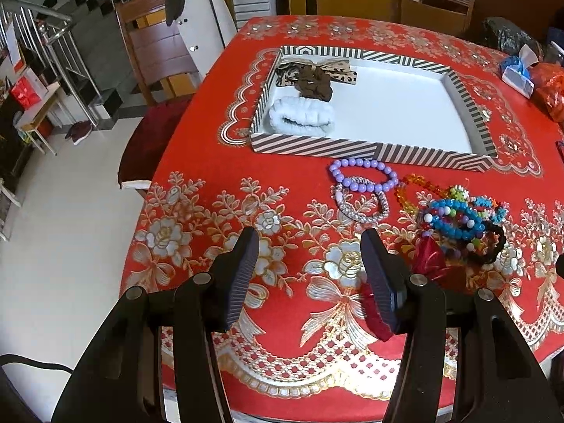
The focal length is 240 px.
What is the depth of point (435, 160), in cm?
26.9
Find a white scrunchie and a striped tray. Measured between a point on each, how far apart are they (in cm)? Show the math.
White scrunchie: at (291, 114), depth ~ 28.0 cm
Striped tray: at (477, 160), depth ~ 25.7 cm
Gap in the image plane ~ 24.6 cm
Depth gap = 28.0 - 25.7 = 2.3 cm
Straight-line distance = sqrt(gap in the image plane**2 + depth gap**2) = sqrt(24.6**2 + 2.3**2) = 24.7 cm
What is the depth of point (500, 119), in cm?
35.3
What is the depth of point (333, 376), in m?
0.160
